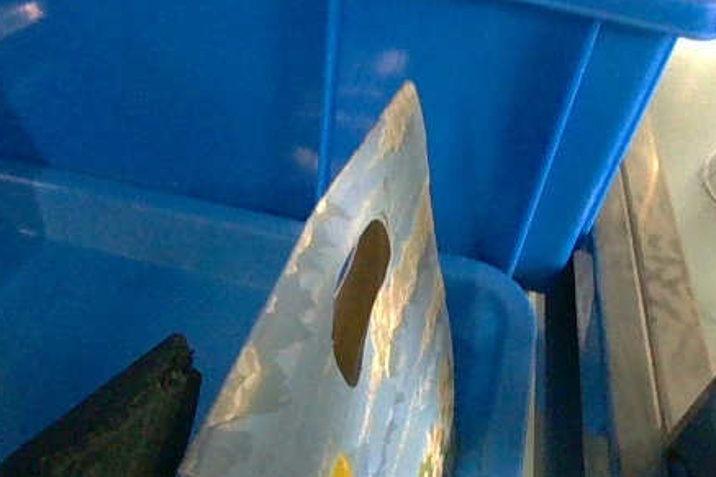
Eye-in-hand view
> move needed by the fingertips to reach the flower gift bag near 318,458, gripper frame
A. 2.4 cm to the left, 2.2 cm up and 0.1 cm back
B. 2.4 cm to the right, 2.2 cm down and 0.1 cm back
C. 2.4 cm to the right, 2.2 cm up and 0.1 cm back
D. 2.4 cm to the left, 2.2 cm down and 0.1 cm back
D.
